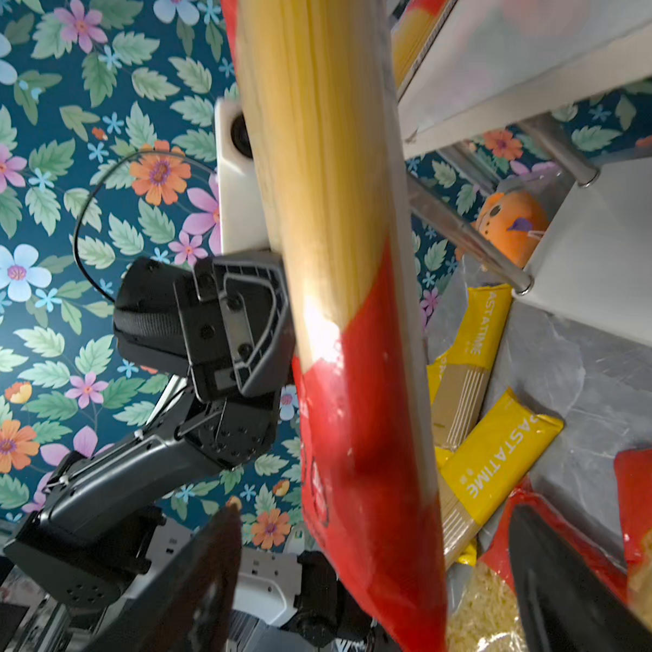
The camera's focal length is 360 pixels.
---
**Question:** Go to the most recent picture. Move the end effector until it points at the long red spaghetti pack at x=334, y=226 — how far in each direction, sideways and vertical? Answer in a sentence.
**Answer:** Correction is 0.7 cm left and 6.7 cm up.

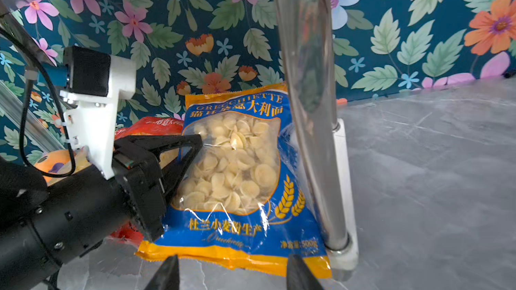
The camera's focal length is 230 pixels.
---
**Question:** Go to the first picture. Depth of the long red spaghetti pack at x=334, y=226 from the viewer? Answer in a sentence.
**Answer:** The long red spaghetti pack at x=334, y=226 sits about 8.2 cm away.

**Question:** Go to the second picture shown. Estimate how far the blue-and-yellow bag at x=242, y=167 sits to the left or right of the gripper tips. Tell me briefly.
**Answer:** Approximately 1.5 cm right.

